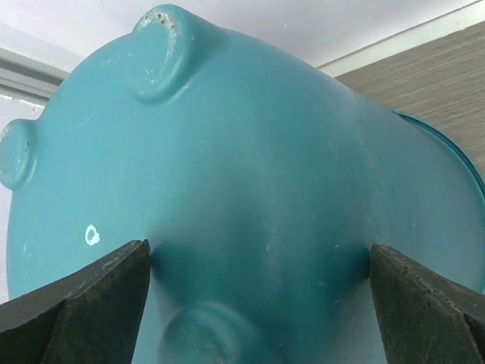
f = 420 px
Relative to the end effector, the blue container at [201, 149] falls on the left.
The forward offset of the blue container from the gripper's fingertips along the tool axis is 2.1 centimetres.
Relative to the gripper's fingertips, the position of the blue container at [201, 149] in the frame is higher.
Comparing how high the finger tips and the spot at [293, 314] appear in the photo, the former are higher.
